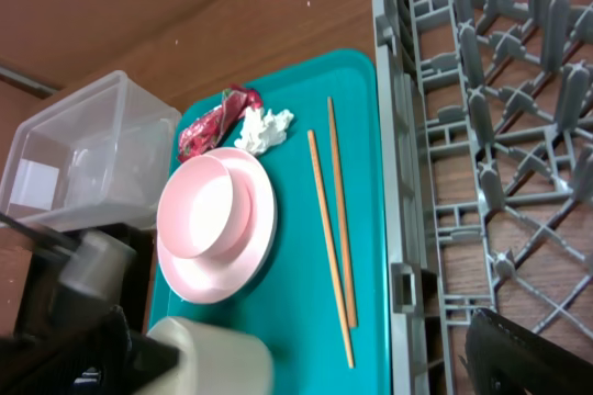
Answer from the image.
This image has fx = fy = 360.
the tissue near column 263, row 132 distance from fingertips: 13 inches.
the grey rack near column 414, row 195 observed depth: 10 inches.
the pink plate near column 204, row 279 fingertip range: 13 inches.
the grey rack left-right relation to gripper: Right.
